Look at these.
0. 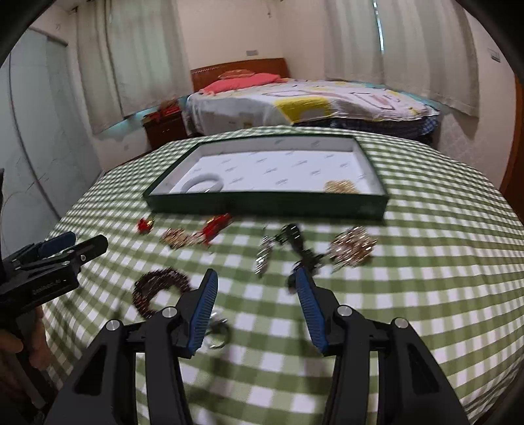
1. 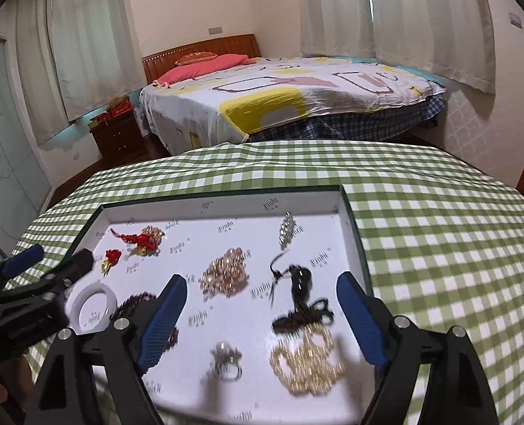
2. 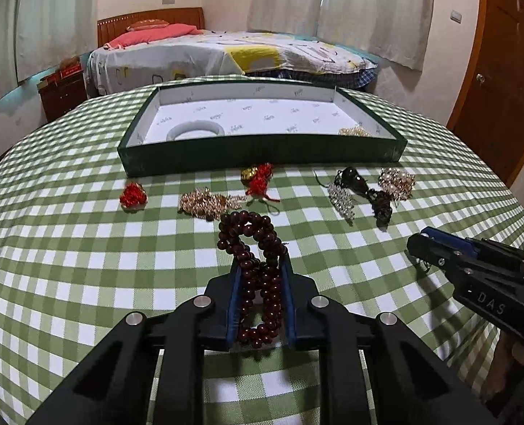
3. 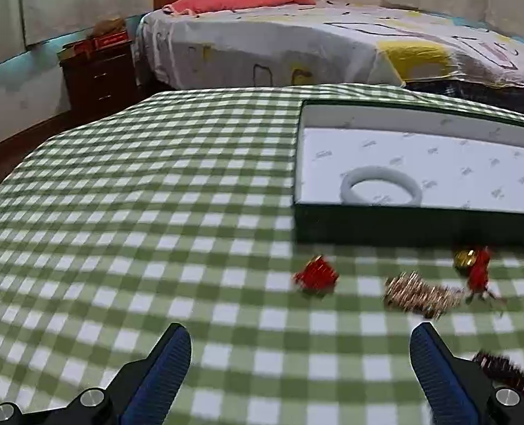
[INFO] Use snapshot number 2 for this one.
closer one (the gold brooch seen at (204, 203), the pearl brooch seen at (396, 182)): gold brooch
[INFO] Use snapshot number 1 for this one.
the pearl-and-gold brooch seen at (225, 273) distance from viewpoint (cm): 19.9
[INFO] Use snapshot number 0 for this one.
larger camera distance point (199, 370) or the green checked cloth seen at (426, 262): green checked cloth seen at (426, 262)
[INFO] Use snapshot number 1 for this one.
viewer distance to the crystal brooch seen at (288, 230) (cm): 22.8
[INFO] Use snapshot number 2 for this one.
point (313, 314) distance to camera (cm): 7.4
